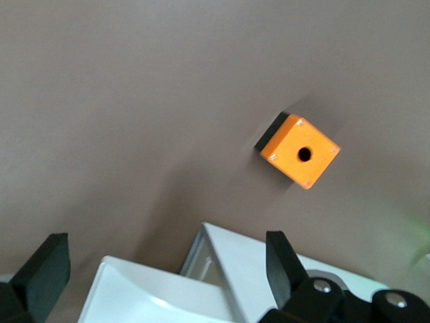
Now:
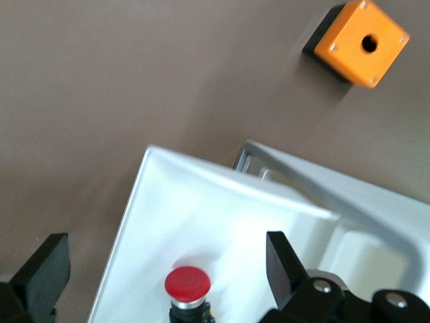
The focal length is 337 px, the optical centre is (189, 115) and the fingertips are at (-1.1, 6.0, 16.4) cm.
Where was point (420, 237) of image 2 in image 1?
out of view
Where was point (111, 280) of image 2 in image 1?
out of view
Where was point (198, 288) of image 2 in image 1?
out of view
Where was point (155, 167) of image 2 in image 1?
[107, 278]
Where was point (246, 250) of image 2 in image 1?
out of view
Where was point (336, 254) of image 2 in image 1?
out of view
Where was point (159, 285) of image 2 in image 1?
out of view
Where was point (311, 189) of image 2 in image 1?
[230, 298]
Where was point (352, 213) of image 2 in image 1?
out of view
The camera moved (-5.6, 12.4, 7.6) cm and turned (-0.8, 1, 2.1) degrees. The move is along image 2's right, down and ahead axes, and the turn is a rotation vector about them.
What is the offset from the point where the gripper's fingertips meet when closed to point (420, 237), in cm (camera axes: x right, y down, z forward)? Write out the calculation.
In image 1: out of view, so can't triangulate
Estimated depth ≈ 20.6 cm
Right of the camera ≈ 14.3 cm
Down from the camera ≈ 7.5 cm
Offset = (right, down, depth) - fingertips = (14.3, 7.5, 20.6) - (-1.1, 6.0, 16.4) = (15.4, 1.5, 4.2) cm
Between the fingers? no
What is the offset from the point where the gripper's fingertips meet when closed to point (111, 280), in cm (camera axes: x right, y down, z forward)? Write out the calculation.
In image 1: out of view, so can't triangulate
Estimated depth ≈ 27.8 cm
Right of the camera = (x - centre x) × depth / focal length = (111 - 189) × 27.8 / 337 = -6.4 cm
Down from the camera = (y - centre y) × depth / focal length = (280 - 115) × 27.8 / 337 = 13.6 cm
Offset = (right, down, depth) - fingertips = (-6.4, 13.6, 27.8) - (-1.1, 6.0, 16.4) = (-5.3, 7.6, 11.4) cm
Between the fingers? no
